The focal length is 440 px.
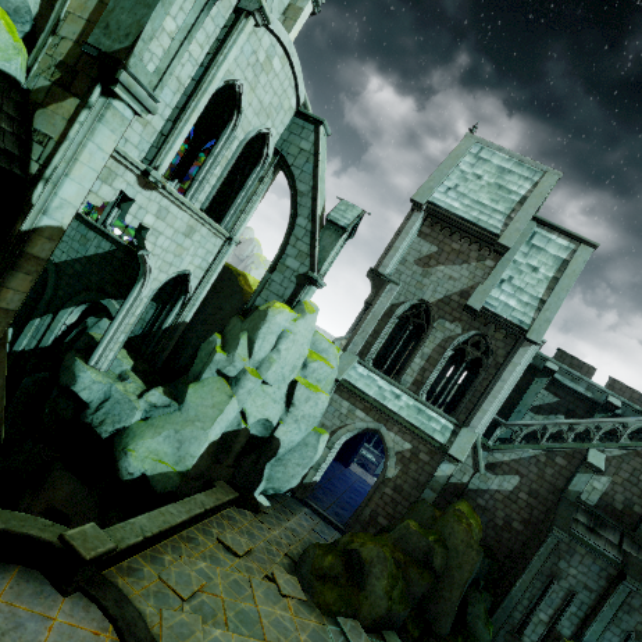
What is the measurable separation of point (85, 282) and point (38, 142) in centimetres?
1551

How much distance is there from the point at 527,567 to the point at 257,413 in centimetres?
1343

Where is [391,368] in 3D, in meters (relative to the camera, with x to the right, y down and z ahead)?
(5.19, 3.65, 32.87)

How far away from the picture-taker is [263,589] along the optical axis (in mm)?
13207

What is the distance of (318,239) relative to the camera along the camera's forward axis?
62.5 feet

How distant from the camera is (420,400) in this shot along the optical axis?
71.2ft

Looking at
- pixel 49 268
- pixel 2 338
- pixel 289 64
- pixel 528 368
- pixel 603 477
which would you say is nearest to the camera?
pixel 2 338

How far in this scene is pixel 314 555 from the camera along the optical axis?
15268mm

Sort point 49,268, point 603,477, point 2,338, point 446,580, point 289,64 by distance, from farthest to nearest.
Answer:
point 49,268 > point 603,477 > point 289,64 > point 446,580 > point 2,338

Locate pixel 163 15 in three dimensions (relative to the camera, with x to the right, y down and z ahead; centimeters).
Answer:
(-260, -499, 765)

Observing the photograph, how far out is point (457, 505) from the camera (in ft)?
61.8

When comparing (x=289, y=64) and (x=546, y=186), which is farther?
(x=546, y=186)

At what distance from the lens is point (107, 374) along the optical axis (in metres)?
17.7

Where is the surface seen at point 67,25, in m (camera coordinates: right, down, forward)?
(-4.42, -5.11, 8.07)

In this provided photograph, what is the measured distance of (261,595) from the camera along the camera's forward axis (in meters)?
12.9

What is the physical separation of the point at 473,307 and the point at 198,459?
14.2 m

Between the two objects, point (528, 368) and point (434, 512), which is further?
point (528, 368)

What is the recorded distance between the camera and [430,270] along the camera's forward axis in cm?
2299

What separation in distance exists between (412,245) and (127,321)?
14.3m

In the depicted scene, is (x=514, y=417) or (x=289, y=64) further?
(x=514, y=417)

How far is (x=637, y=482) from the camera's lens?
19570mm

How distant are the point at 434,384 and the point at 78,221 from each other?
2431cm

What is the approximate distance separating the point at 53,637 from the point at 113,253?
670 inches
